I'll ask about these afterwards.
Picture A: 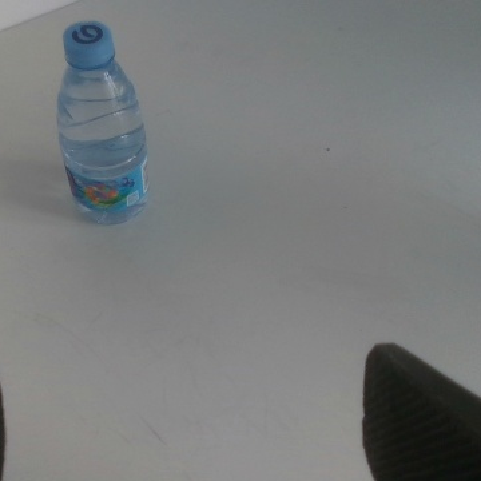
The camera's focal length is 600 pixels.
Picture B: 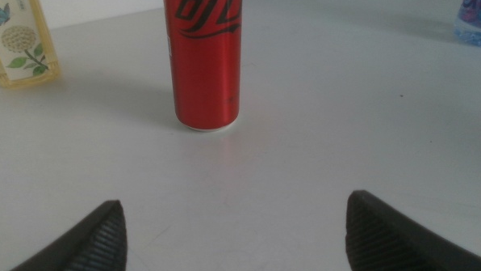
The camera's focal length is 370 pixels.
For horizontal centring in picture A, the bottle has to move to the right.
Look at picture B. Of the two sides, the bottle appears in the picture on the left.
